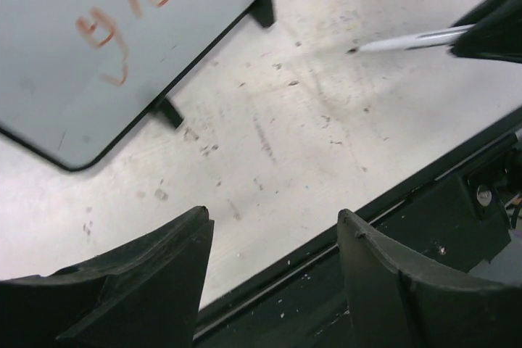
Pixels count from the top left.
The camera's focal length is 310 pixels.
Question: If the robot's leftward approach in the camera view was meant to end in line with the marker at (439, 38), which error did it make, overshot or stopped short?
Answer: overshot

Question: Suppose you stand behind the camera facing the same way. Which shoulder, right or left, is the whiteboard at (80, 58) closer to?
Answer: left

